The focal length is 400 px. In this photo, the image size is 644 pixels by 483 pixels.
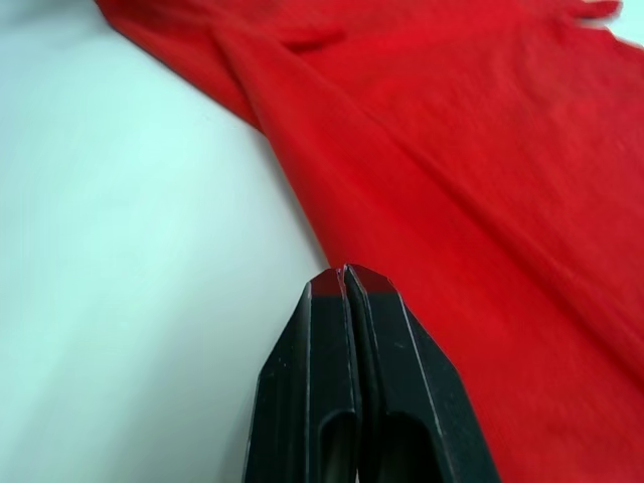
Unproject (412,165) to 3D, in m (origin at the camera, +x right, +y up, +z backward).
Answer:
(0.034, 0.029, -0.156)

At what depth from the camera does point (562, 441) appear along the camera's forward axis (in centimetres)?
9.6

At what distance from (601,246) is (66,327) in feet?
0.602

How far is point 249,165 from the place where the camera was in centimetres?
16.5

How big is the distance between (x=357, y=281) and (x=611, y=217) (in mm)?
137

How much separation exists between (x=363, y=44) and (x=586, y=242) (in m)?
0.163

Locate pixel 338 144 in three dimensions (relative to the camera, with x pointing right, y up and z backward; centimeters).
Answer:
(0.6, 3.7, -15.8)

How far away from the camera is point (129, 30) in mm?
239

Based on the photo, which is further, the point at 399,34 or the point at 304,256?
the point at 399,34

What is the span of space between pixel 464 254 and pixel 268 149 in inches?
3.66

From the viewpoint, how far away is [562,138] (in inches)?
7.49

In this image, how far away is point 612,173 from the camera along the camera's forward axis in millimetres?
175

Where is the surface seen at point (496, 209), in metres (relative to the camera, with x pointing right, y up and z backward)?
(0.062, 0.010, -0.144)

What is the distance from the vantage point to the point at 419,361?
6.3 centimetres

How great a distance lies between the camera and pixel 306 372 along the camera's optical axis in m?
0.060

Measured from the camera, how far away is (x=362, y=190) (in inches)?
5.65

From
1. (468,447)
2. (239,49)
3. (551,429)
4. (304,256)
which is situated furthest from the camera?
(239,49)

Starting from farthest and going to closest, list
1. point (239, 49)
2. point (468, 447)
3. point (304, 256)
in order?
point (239, 49) → point (304, 256) → point (468, 447)

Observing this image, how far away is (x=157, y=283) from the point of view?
0.404 ft

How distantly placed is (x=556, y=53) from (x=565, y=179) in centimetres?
12.3

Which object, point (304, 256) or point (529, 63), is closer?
point (304, 256)

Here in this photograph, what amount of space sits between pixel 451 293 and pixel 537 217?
0.049 m

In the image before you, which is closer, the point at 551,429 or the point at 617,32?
the point at 551,429
